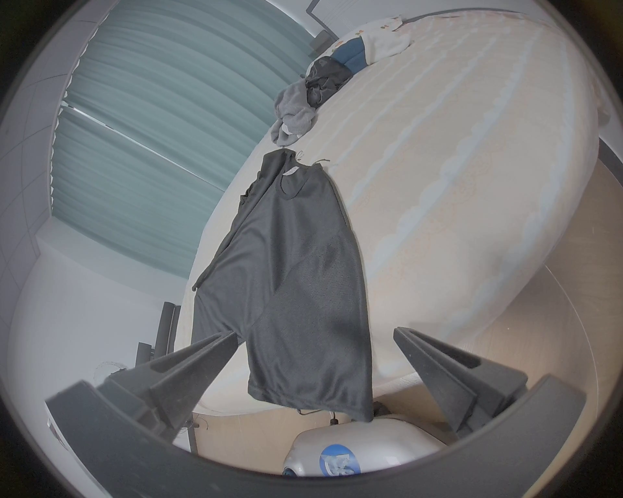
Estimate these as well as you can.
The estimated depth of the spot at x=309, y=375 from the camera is 0.126 m.
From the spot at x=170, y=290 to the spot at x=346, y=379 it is 2.852 m.
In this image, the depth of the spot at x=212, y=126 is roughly 1.159 m.
